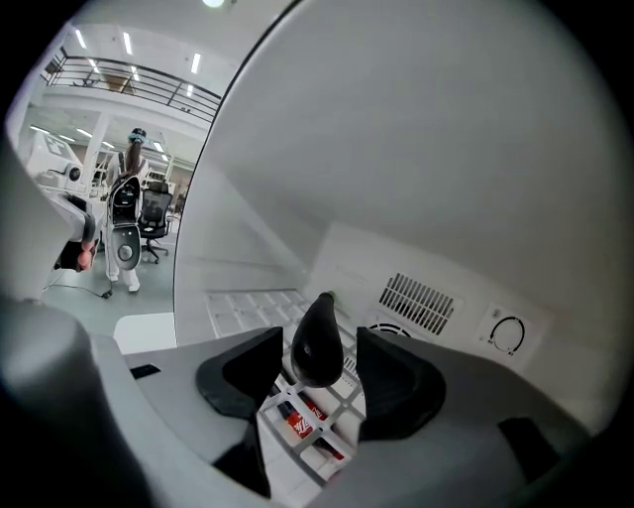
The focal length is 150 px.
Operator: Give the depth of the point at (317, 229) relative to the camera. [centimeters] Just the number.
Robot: 24.8
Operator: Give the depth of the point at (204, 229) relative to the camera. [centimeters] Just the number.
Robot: 13.5
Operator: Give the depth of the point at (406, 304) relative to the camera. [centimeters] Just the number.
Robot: 16.3
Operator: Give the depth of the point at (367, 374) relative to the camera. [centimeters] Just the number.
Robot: 8.1
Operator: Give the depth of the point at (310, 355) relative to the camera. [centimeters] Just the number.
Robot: 8.4
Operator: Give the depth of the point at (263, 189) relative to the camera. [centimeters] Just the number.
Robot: 16.0
